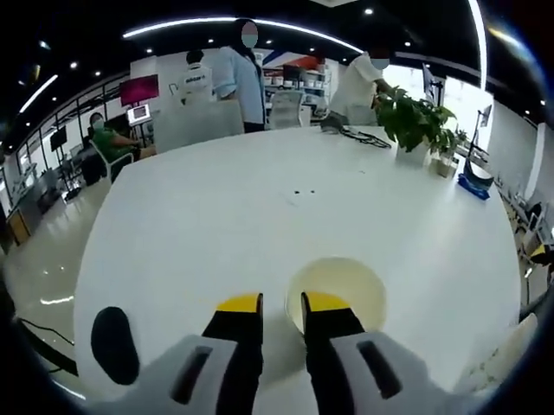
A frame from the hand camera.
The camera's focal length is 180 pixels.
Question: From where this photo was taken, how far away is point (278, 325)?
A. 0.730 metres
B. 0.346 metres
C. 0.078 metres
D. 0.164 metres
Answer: D

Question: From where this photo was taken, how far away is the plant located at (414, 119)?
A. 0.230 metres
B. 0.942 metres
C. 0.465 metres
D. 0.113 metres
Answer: C

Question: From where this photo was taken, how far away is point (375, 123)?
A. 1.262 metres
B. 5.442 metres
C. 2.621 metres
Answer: A

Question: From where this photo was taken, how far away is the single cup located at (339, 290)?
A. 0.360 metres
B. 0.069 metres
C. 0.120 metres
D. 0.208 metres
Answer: C

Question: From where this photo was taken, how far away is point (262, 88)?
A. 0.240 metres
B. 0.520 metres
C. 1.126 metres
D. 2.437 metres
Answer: C

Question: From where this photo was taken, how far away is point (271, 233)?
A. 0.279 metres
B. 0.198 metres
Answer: A

